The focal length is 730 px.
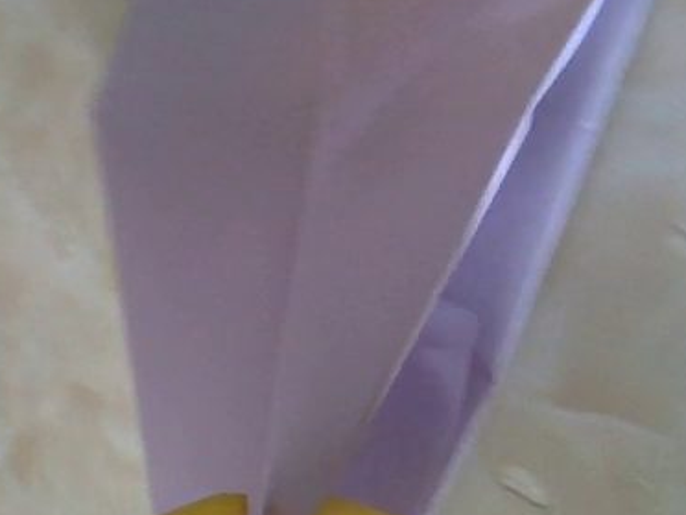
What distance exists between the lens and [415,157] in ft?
0.373

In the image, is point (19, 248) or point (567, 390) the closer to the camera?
point (567, 390)

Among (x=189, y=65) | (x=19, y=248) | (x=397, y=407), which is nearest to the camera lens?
(x=397, y=407)

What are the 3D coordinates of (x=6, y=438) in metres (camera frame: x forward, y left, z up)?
(0.173, 0.084, -0.045)

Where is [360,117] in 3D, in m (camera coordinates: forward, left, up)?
(0.119, -0.003, 0.023)

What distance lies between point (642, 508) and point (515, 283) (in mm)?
33

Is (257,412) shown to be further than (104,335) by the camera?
No

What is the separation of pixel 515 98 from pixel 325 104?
32mm

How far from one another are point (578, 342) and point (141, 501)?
0.313 feet

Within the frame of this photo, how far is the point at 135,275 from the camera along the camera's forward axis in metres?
0.148

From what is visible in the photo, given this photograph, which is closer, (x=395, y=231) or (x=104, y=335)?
(x=395, y=231)

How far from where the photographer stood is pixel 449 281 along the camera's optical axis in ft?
0.365

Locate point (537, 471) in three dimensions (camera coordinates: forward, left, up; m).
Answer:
(0.105, -0.027, -0.030)

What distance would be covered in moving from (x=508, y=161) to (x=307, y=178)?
1.37 inches

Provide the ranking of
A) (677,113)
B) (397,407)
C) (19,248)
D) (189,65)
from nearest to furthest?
(677,113) < (397,407) < (189,65) < (19,248)

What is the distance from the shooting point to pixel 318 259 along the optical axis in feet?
0.406

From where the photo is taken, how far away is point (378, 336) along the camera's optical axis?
0.117m

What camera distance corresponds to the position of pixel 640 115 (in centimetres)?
9.8

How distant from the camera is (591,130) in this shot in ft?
0.331

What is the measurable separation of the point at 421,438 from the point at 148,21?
3.83 inches

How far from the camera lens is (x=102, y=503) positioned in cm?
15.4

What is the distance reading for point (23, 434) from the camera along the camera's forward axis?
0.556ft

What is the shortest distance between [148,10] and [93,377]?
7.9 centimetres
